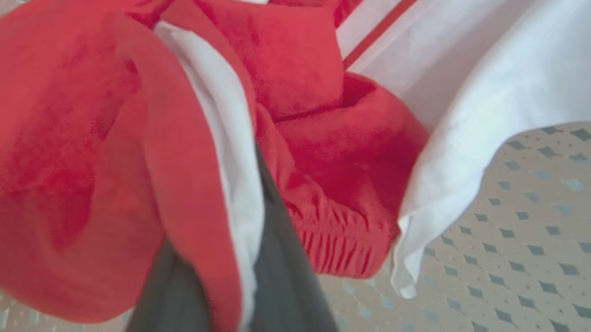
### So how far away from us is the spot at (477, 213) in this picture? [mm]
230mm

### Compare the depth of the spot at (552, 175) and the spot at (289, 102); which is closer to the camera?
the spot at (289, 102)

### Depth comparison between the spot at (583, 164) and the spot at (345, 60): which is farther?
the spot at (583, 164)

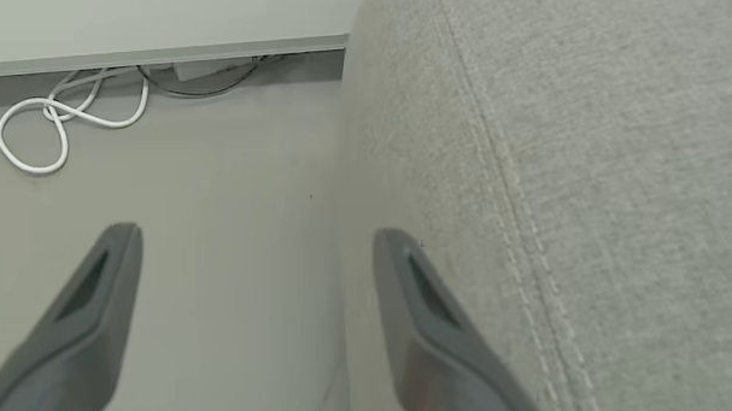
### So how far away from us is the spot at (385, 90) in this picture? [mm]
281mm

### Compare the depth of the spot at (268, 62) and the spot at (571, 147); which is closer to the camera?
the spot at (571, 147)

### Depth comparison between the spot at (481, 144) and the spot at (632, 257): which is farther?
the spot at (481, 144)

